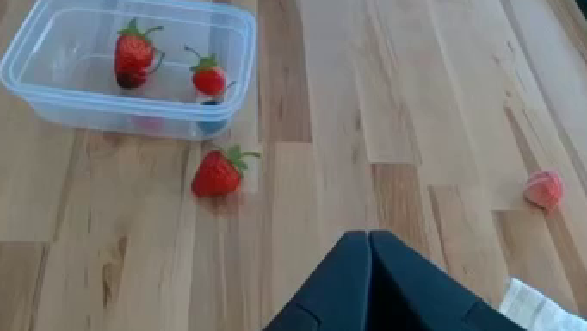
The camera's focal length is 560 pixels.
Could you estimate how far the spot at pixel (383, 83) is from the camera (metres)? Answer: 0.523m
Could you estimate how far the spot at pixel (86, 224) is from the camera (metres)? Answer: 0.397m
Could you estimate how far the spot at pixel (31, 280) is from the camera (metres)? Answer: 0.368m
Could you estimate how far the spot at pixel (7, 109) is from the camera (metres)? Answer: 0.449m
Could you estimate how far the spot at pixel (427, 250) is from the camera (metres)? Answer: 0.421m
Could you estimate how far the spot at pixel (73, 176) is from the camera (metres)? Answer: 0.418m
